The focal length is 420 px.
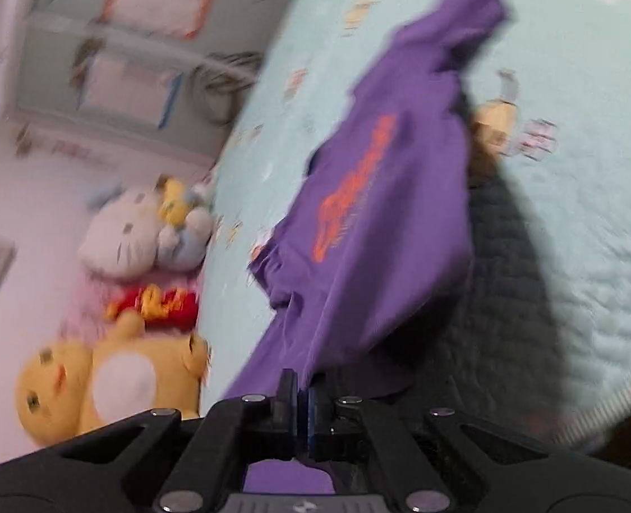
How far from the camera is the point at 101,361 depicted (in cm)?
106.7

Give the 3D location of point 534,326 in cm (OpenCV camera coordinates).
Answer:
(14.9, 4.5, 25.1)

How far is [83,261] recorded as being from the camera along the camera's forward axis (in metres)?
1.452

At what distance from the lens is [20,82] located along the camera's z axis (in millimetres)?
2085

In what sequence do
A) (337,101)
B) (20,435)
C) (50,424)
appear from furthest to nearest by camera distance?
(20,435) > (50,424) > (337,101)

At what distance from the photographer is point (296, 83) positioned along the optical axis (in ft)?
3.351

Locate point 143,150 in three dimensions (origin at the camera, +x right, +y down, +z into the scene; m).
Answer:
(-1.173, -0.741, 2.620)

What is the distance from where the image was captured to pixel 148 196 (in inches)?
64.96

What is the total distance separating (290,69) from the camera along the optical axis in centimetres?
112.9

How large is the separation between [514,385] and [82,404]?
3.645ft

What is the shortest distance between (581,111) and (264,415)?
298 mm

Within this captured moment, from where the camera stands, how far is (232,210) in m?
1.314

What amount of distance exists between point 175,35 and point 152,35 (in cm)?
14.1

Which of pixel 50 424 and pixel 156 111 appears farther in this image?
pixel 156 111

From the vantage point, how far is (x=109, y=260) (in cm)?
145.6

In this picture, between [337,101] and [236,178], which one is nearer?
[337,101]

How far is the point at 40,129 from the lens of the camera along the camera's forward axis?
221.5 centimetres

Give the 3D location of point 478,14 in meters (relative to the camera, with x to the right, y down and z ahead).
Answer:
(0.176, -0.265, 0.372)

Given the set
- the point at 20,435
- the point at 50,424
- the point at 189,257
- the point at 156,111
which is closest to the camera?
the point at 50,424

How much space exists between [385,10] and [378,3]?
0.176ft

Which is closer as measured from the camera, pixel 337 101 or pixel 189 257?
pixel 337 101

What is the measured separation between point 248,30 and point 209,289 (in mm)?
1680

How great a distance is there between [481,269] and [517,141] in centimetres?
11.1
